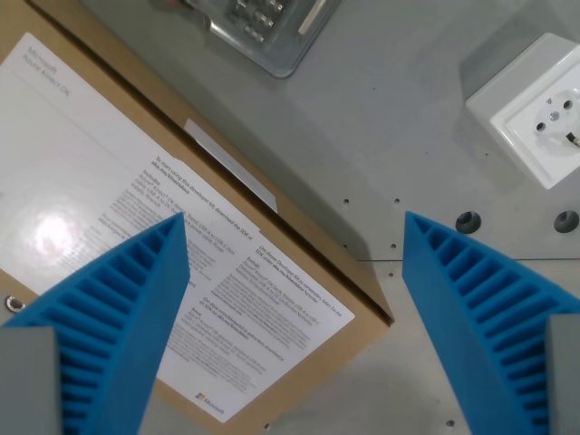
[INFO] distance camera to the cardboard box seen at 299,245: 33.9 centimetres
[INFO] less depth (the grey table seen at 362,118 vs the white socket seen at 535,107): the white socket
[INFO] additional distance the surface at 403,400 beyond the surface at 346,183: 8.9 centimetres
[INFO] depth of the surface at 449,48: 34.6 centimetres
